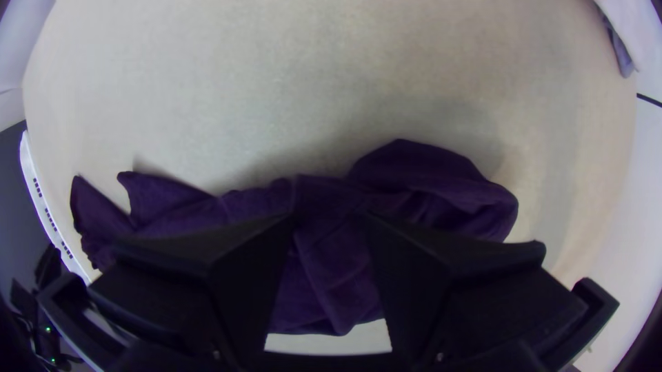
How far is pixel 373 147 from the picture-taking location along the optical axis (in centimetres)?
15.5

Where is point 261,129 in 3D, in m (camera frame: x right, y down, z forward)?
(-0.048, -0.019, 0.155)

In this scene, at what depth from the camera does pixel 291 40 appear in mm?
133

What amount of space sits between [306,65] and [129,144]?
18.3 centimetres

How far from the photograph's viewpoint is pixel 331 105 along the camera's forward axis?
14.7 centimetres

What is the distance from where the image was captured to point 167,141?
161 mm

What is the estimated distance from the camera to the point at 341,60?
13.6 centimetres

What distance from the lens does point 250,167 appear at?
6.49 inches

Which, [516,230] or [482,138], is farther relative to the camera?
[516,230]

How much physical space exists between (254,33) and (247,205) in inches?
4.46

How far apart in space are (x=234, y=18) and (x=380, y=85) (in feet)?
0.352

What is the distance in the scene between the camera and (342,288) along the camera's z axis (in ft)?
0.399

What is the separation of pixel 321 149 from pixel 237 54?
0.280 feet

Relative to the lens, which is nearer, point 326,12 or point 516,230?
point 326,12

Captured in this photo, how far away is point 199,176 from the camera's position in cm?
17.0

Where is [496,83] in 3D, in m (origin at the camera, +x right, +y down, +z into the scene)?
(0.118, -0.053, 0.133)

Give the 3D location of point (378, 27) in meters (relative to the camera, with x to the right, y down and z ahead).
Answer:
(0.028, -0.080, 0.127)

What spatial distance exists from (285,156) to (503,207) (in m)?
0.150

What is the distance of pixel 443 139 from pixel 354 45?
0.086m

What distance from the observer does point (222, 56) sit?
0.137 meters

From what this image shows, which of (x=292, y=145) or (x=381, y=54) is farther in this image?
(x=292, y=145)
